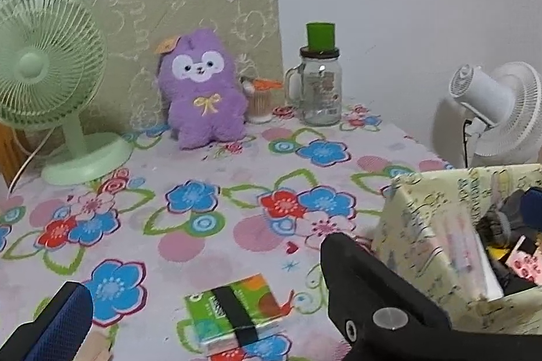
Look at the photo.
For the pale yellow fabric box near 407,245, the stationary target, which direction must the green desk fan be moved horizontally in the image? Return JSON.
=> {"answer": "right"}
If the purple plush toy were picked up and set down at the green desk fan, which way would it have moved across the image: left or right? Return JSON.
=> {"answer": "left"}
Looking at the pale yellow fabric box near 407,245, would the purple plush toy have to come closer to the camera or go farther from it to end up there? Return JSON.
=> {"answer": "closer"}
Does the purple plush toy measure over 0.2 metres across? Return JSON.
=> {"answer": false}
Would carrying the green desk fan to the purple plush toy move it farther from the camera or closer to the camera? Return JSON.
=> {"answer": "farther"}
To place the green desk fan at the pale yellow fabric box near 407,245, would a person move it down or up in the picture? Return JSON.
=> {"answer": "down"}
